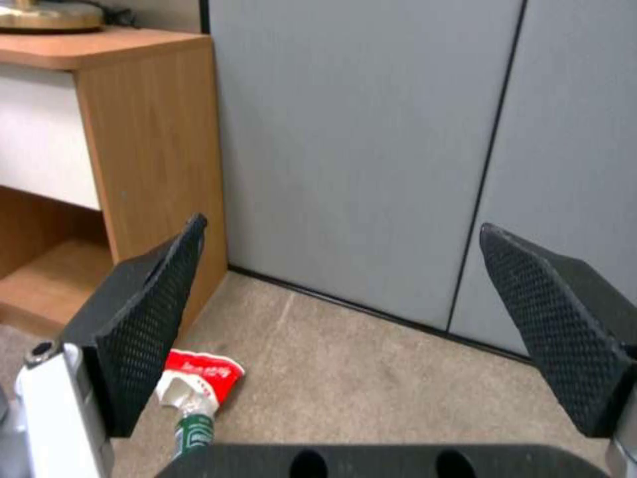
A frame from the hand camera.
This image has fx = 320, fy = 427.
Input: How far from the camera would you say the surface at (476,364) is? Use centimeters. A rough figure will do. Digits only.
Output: 68
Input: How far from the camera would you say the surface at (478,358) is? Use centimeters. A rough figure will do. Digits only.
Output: 69
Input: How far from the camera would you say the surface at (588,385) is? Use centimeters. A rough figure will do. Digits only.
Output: 8
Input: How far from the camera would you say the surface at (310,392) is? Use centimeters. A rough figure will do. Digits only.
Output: 61
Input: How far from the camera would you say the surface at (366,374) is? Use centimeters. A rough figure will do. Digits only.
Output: 65
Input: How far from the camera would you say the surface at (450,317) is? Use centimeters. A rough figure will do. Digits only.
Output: 71
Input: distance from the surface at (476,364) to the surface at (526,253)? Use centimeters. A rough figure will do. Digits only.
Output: 67
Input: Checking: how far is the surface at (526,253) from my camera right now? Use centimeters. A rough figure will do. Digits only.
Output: 9
